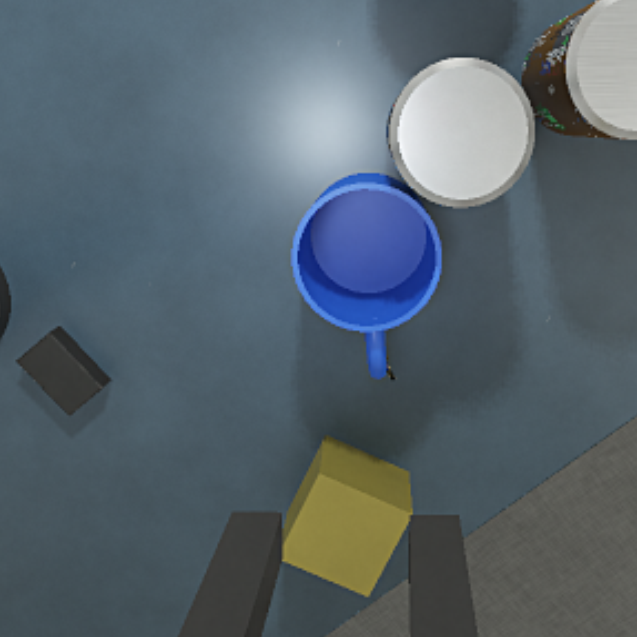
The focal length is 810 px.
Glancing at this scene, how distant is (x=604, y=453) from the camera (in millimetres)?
1380

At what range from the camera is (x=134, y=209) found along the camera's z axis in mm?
503

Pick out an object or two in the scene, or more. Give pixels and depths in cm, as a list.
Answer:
- mug [367,258]: 49.6 cm
- block [63,369]: 51.0 cm
- cube [347,516]: 47.5 cm
- can [460,132]: 36.0 cm

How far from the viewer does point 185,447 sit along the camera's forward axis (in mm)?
537

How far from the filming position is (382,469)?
1.691 ft

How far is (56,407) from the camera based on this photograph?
0.537m

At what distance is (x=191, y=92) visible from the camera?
1.590 ft

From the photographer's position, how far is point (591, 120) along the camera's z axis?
35.8 centimetres

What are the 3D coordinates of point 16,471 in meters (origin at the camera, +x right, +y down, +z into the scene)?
(-0.195, 0.100, 0.549)

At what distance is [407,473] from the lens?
20.70 inches
